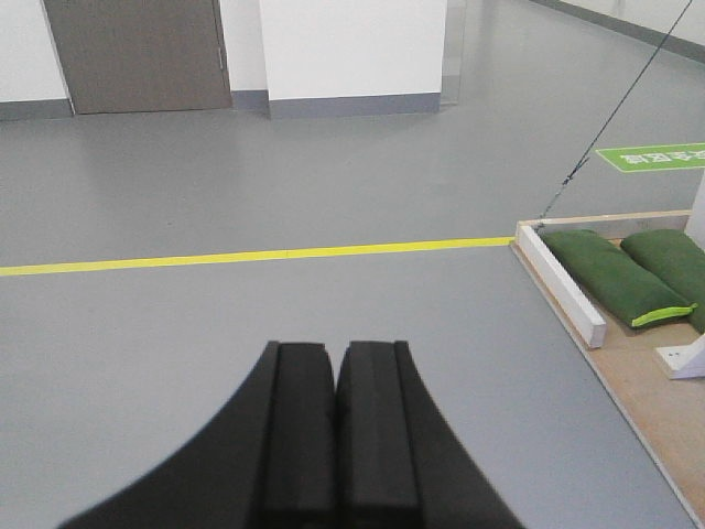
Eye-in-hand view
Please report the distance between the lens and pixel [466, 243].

Around 185.0 centimetres.

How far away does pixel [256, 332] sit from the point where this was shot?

Around 149.7 centimetres.

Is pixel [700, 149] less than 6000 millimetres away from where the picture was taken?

Yes.

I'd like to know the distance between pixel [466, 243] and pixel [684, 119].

Around 175.1 centimetres.

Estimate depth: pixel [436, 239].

Around 188.2 centimetres.

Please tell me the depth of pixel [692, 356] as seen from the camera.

Around 124.6 centimetres.

